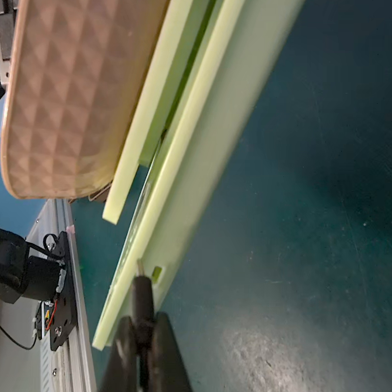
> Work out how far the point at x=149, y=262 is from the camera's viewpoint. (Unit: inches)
4.7 in
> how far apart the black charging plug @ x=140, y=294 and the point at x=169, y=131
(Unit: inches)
1.9 in
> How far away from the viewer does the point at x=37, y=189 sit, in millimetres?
111 mm
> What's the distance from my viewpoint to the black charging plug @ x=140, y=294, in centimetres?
9.6 cm
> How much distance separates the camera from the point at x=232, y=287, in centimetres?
30.7 cm
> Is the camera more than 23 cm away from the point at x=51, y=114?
No
